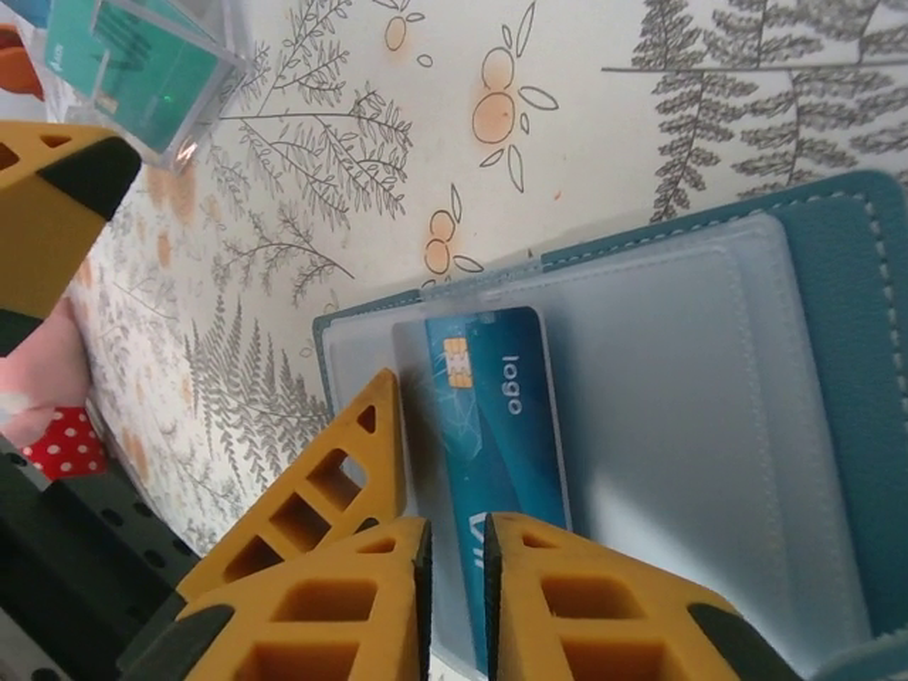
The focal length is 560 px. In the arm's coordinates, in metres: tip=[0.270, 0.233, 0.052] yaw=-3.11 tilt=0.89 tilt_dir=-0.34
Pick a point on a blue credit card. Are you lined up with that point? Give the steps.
Blue credit card: pixel (497, 426)
Going straight down, the gripper lands at: (545, 502)
Offset right in the picture ≈ -0.009 m
Offset up in the picture ≈ 0.014 m
Picture right, in the arm's axes = (cos(yaw), sin(yaw)) = (cos(-3.11), sin(-3.11)) = (-1.000, -0.032)
Picture up, in the arm's axes = (-sin(yaw), cos(yaw)) = (0.032, -1.000)
Move = offset right · picture right + offset up · picture up = -0.009 · (-1.000, -0.032) + 0.014 · (0.032, -1.000) = (0.009, -0.014) m
Goal = tip + move = (0.270, 0.233) + (0.009, -0.014) = (0.279, 0.219) m
Distance to move = √(0.009² + (-0.014)²) = 0.017 m
Lined up (within 0.02 m)? 0.017 < 0.02, so yes
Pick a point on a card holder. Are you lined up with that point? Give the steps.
Card holder: pixel (837, 426)
Going straight down, the gripper lands at: (545, 502)
Offset right in the picture ≈ 0.044 m
Offset up in the picture ≈ 0.024 m
Picture right, in the arm's axes = (cos(yaw), sin(yaw)) = (cos(-3.11), sin(-3.11)) = (-1.000, -0.032)
Picture up, in the arm's axes = (-sin(yaw), cos(yaw)) = (0.032, -1.000)
Move = offset right · picture right + offset up · picture up = 0.044 · (-1.000, -0.032) + 0.024 · (0.032, -1.000) = (-0.043, -0.025) m
Goal = tip + move = (0.270, 0.233) + (-0.043, -0.025) = (0.227, 0.208) m
Distance to move = √((-0.043)² + (-0.025)²) = 0.050 m
Lined up (within 0.02 m)? 0.050 ≥ 0.02, so no
